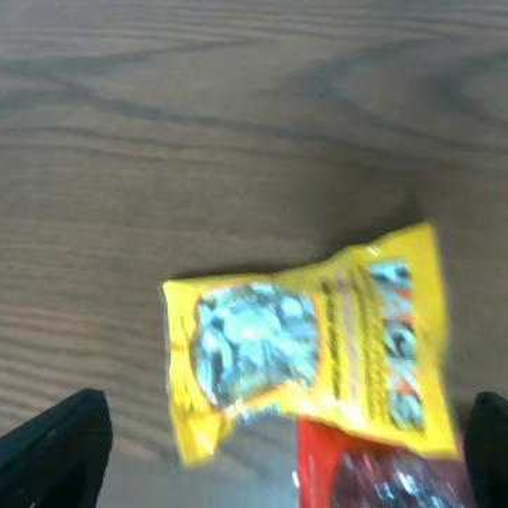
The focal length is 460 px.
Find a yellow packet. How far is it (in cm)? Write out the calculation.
Position in the image: (311, 340)
Edge pixels: (170, 360), (447, 338)
Size in the image = √((447 − 170)² + (360 − 338)²) = 278 px
Actual size ≈ 14.9 cm
Depth = focal length × actual size / size in the image = 460 × 14.9 / 278 = 24.7 cm
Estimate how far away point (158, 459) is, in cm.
27.6
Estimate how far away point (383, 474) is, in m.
0.226
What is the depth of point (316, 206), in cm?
29.4
